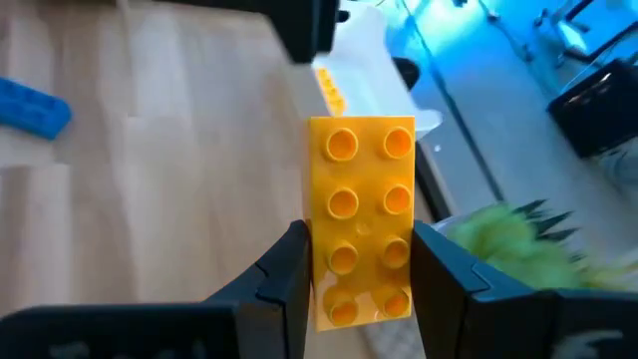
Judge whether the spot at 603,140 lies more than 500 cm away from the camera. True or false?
False
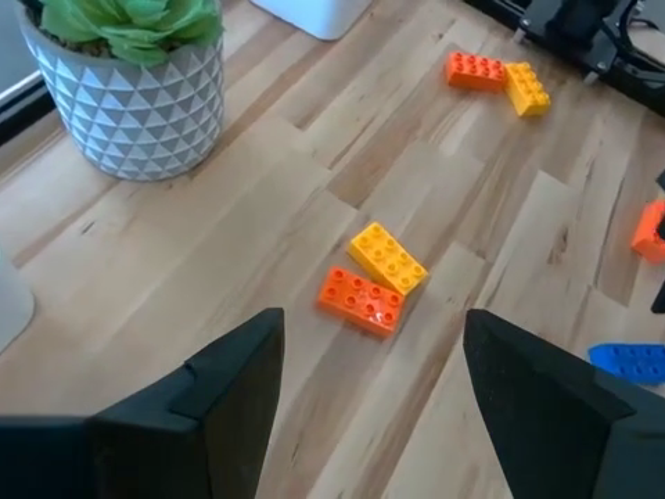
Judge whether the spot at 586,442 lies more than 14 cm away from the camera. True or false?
False
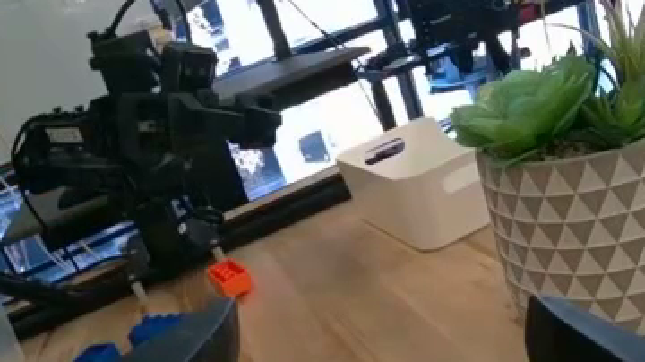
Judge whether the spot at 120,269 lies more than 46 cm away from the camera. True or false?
True
